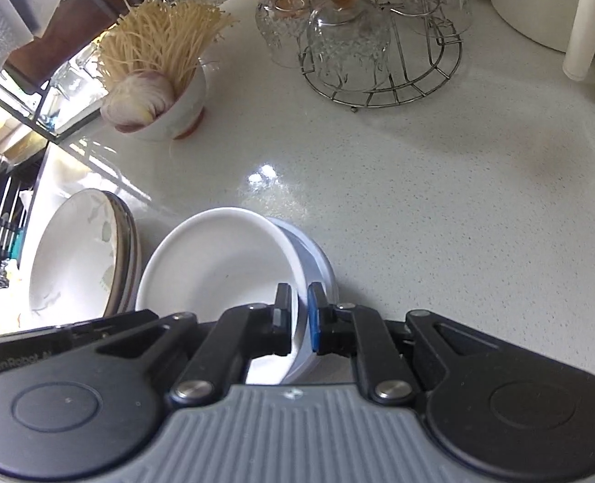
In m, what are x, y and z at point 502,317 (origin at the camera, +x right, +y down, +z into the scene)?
(0.141, 0.056, 0.200)

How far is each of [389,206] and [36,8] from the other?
49.4cm

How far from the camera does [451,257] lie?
0.740 ft

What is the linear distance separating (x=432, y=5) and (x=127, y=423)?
30.4 cm

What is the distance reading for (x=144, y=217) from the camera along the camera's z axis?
342 mm

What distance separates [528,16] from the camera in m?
0.218

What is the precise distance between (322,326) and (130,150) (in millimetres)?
394

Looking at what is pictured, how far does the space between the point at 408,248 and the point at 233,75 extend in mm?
285

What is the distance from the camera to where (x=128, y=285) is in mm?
263

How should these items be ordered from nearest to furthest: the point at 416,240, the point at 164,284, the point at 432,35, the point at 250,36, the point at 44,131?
the point at 164,284 → the point at 416,240 → the point at 432,35 → the point at 250,36 → the point at 44,131

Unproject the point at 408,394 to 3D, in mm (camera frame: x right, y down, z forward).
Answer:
(20, 29, 56)

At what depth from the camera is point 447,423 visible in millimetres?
47

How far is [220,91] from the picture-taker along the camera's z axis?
36.4 cm

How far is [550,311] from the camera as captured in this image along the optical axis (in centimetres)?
18.7

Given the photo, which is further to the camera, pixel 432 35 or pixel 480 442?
pixel 432 35

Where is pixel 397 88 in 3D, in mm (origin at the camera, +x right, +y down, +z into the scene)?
(90, -134, 270)

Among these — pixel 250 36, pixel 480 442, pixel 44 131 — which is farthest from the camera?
pixel 44 131

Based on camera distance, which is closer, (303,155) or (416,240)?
(416,240)

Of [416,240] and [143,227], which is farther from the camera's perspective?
[143,227]

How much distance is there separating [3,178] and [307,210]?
819 mm

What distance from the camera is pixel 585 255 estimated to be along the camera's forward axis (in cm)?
18.5

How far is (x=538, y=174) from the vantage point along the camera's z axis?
0.215 meters

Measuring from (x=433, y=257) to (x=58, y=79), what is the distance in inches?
24.31
